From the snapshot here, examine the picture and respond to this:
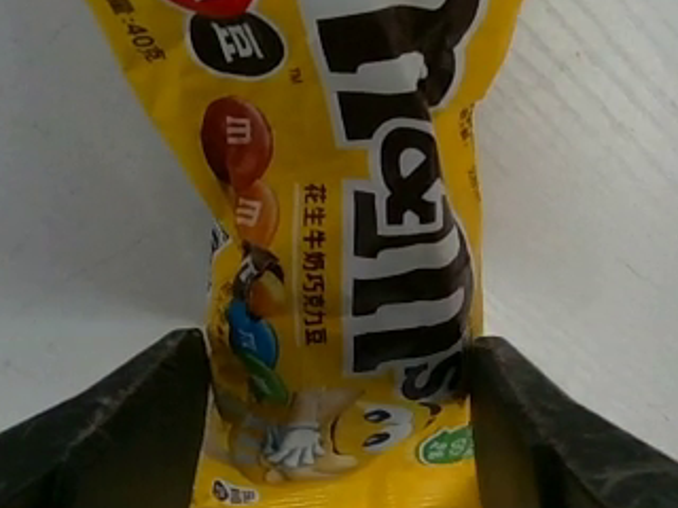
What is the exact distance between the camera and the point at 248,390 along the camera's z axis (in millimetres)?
138

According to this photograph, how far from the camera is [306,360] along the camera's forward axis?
0.132 metres

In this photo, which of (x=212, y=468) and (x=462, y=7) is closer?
(x=462, y=7)

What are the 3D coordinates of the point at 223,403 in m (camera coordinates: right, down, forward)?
(-0.020, 0.026, 0.144)

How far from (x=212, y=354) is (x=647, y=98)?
89 millimetres

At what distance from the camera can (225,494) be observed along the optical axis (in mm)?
155

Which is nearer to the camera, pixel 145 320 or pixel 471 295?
pixel 471 295

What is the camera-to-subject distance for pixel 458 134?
0.414 ft

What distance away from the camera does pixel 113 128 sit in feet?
0.471

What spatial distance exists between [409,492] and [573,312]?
49 millimetres

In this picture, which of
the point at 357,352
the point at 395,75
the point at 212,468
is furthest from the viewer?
the point at 212,468

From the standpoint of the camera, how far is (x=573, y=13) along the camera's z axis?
0.141 metres

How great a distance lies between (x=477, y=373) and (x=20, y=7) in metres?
0.093

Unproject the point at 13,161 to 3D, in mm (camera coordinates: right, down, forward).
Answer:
(-56, -16, 145)

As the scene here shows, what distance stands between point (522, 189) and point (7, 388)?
10.7 cm

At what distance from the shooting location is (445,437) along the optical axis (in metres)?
0.156

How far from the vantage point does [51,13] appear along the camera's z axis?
0.443 feet

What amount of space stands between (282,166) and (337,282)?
19mm

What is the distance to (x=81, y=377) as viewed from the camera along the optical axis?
0.542 ft

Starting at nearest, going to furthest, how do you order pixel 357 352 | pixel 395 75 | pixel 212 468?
pixel 395 75 < pixel 357 352 < pixel 212 468

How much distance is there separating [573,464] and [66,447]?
0.179 feet

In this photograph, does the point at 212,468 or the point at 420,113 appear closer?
the point at 420,113

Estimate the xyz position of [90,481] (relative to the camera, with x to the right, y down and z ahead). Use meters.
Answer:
(-0.026, 0.024, 0.087)
